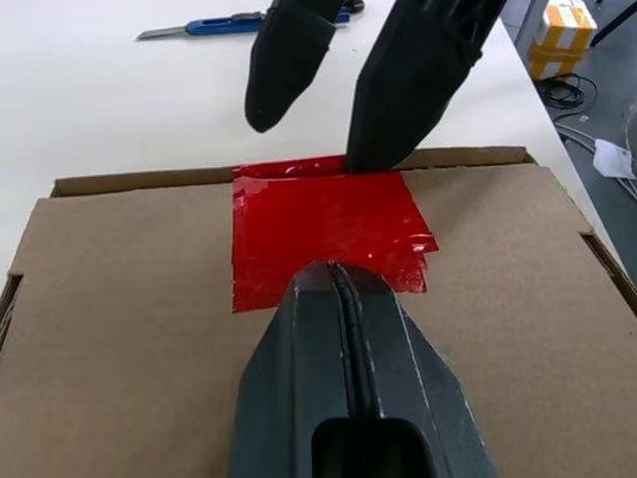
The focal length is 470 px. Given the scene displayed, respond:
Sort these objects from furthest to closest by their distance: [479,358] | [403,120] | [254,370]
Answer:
1. [403,120]
2. [479,358]
3. [254,370]

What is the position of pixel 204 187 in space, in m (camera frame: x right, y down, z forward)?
(-0.033, -0.015, 0.132)

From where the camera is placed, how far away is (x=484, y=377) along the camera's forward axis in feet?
0.31

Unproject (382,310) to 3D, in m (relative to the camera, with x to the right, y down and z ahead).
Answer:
(0.010, 0.012, 0.077)

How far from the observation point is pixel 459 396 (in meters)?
0.06

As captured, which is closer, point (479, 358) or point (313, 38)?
point (479, 358)

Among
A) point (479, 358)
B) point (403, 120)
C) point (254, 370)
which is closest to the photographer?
point (254, 370)

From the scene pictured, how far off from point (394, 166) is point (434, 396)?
0.310ft

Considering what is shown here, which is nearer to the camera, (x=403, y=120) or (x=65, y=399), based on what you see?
(x=65, y=399)

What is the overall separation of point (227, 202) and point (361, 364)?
7.6 centimetres

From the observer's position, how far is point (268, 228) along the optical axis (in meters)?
0.12

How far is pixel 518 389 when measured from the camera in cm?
9.3

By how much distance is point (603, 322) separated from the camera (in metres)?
0.10

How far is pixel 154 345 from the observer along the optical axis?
9.6cm

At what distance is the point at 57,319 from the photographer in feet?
0.33

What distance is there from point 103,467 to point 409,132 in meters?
0.11

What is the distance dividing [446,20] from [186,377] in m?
0.11

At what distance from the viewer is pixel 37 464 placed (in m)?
0.08

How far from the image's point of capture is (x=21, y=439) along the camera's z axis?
0.270 feet

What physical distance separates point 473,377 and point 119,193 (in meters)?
0.10

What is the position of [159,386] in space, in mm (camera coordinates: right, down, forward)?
(-32, 29, 90)

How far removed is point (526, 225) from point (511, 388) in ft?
0.16
